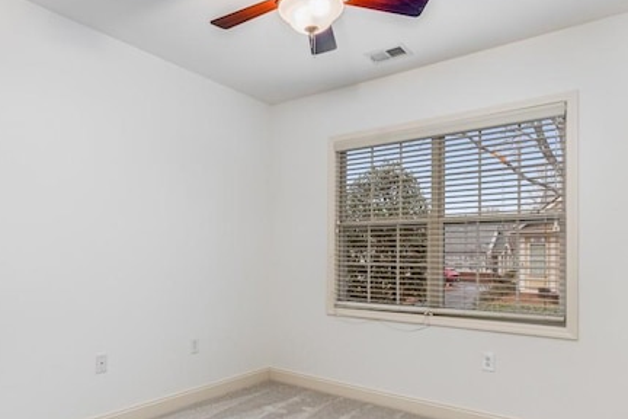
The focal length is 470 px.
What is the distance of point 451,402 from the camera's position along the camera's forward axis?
3244mm

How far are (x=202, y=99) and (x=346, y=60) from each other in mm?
1178

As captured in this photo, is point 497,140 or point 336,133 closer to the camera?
point 497,140

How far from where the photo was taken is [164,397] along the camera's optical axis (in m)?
3.27

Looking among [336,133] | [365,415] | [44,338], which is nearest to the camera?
[44,338]

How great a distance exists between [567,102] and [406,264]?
4.92 feet

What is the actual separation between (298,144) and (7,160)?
91.7 inches

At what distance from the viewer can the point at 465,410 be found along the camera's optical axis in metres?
3.17

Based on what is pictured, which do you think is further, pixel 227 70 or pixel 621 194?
pixel 227 70

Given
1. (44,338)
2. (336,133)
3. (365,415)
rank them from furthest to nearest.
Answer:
(336,133) > (365,415) > (44,338)

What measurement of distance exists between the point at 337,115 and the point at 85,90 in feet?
6.46

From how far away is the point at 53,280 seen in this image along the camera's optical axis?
8.84 ft

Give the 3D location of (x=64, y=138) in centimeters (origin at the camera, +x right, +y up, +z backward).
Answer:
(-153, 43, -283)

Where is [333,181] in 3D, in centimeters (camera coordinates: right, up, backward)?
(16, 23, -401)

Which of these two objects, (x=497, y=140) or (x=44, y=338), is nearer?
(x=44, y=338)

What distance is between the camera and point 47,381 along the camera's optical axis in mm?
2619

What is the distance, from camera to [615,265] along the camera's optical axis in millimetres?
2775

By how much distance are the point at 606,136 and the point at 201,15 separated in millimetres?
2484

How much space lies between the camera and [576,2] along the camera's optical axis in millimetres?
2745

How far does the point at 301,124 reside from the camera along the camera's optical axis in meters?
4.25

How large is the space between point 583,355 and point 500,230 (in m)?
0.91

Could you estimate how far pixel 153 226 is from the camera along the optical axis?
3313 millimetres

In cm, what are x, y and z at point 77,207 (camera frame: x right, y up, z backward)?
(-148, 1, -286)
